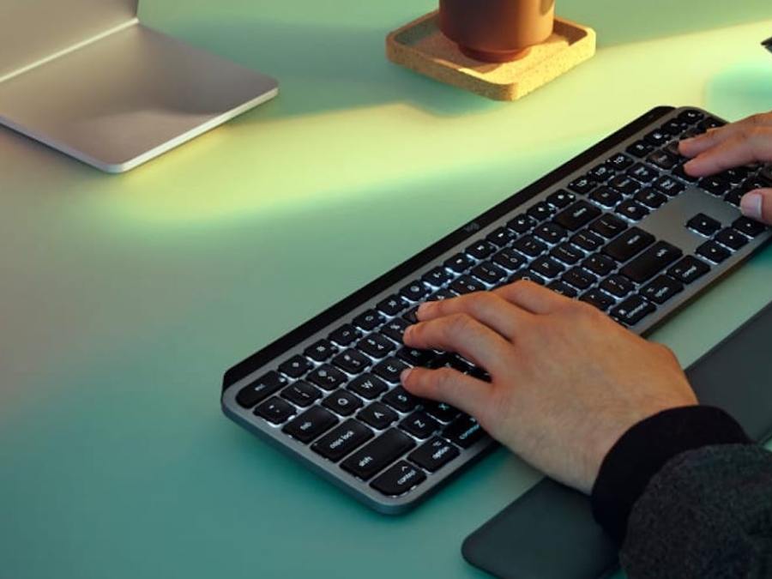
> Check the length of the cork coaster.
127 millimeters.
> Camera distance of the dark sweater cuff located at x=653, y=457?
1069 millimeters.
> What's the depth of the gray sweater sleeve located at x=744, y=524 in this frame?
1035 millimeters.
